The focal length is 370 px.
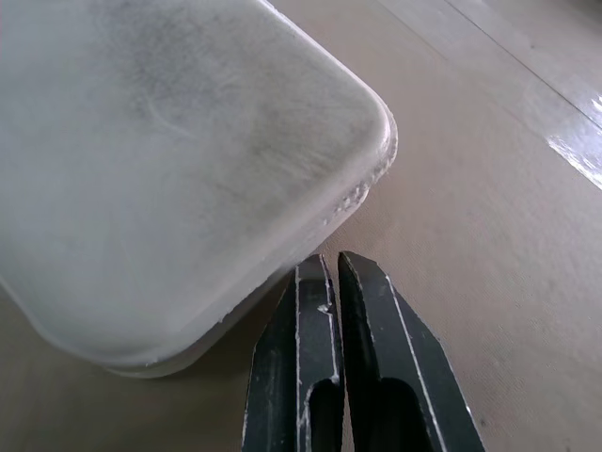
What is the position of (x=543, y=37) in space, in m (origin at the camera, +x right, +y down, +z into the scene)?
(0.120, -0.092, 0.178)

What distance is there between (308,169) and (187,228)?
0.098 feet

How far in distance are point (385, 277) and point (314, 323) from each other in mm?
20

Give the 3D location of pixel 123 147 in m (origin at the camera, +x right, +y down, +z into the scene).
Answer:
(-0.040, -0.018, 0.086)

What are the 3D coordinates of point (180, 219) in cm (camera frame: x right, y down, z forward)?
(-2.5, -0.1, 7.9)

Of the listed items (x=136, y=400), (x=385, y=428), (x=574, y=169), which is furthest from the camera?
(x=574, y=169)

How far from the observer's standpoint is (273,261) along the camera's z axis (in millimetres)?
79

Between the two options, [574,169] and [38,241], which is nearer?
[38,241]

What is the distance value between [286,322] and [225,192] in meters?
0.032

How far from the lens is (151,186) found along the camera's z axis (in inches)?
3.23

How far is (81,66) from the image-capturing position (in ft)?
0.315

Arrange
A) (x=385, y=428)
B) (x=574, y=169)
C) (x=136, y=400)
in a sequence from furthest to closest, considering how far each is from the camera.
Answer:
1. (x=574, y=169)
2. (x=136, y=400)
3. (x=385, y=428)

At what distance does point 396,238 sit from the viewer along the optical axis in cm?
11.0

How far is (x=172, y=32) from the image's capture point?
0.102 m

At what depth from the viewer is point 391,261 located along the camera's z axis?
0.107 m

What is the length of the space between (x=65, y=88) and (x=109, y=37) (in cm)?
2.0

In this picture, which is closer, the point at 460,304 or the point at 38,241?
the point at 38,241

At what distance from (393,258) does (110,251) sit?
0.241 feet

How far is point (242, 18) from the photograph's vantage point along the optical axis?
0.105m

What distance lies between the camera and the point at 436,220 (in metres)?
0.115

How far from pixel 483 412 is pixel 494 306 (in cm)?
2.9

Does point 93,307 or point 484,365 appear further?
point 484,365

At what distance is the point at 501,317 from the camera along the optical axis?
0.103 metres
